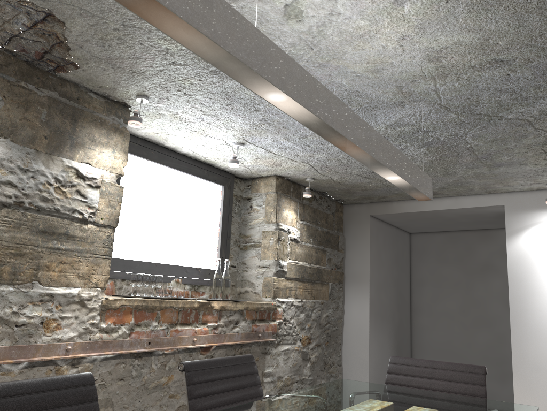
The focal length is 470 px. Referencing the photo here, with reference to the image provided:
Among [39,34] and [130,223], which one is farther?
[130,223]

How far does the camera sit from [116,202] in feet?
8.56

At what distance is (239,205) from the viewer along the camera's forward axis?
419 cm

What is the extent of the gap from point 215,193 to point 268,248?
64 cm

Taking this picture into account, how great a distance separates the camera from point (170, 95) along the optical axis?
256 cm

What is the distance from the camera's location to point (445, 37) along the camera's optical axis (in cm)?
188

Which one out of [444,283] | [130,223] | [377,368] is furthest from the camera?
[444,283]

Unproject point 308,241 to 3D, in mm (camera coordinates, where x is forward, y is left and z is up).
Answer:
(4433, -327, -332)

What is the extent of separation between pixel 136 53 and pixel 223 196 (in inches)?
77.8

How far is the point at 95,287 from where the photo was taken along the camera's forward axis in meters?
2.48

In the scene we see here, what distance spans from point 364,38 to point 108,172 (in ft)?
5.01

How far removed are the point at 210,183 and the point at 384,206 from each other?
198 centimetres

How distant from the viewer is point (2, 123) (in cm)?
213

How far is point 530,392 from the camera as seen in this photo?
3940 millimetres

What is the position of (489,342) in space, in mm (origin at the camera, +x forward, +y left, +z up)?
(5396, -2455, -1555)

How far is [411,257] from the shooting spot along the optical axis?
19.9 ft

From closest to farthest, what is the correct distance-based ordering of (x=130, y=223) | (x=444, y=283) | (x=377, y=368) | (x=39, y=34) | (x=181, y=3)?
(x=181, y=3), (x=39, y=34), (x=130, y=223), (x=377, y=368), (x=444, y=283)

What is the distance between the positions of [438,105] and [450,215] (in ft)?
8.57

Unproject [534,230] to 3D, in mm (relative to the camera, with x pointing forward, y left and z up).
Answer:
(4146, -2284, -217)

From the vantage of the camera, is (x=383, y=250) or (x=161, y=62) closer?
(x=161, y=62)

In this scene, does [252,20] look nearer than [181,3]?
No

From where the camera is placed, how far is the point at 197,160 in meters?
3.76

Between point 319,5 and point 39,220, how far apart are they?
1.59 m
